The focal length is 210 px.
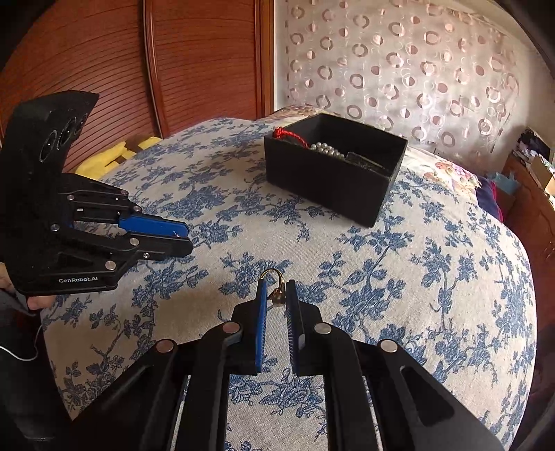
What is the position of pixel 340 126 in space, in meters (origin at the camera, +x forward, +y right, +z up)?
(0.256, 0.088, 0.146)

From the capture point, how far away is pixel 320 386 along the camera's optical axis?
102 millimetres

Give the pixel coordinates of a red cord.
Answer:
(279, 132)

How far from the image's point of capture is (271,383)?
0.343 ft

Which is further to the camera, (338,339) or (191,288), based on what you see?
(191,288)

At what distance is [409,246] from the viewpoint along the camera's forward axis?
17.2 centimetres

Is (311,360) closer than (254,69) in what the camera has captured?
Yes

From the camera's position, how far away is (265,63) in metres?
1.041

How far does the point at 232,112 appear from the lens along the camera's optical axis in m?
1.073

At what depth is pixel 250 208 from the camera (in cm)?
20.9

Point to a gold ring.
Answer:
(274, 283)

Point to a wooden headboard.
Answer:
(173,62)

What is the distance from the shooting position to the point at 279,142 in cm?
19.0

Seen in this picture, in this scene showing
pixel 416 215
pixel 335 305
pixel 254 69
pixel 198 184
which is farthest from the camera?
pixel 254 69

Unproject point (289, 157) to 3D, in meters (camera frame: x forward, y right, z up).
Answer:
(0.196, 0.012, 0.073)

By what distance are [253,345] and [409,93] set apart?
209.4 centimetres

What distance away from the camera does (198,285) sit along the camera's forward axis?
0.497 feet

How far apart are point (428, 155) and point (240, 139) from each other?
1.163m

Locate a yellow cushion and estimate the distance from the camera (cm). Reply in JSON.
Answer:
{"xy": [114, 156], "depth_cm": 49.0}

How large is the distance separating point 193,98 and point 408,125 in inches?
69.35

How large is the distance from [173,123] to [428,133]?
1978 millimetres
